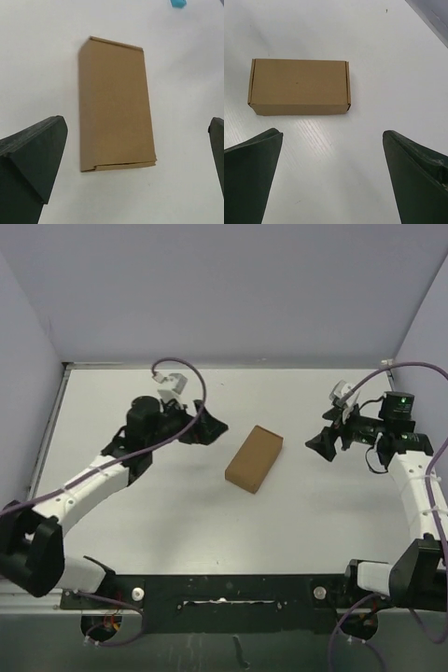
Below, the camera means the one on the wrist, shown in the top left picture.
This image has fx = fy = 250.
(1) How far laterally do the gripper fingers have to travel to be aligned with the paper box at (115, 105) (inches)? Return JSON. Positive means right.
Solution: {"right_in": -1.4}
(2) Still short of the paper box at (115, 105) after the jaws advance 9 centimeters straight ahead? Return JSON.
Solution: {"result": true}
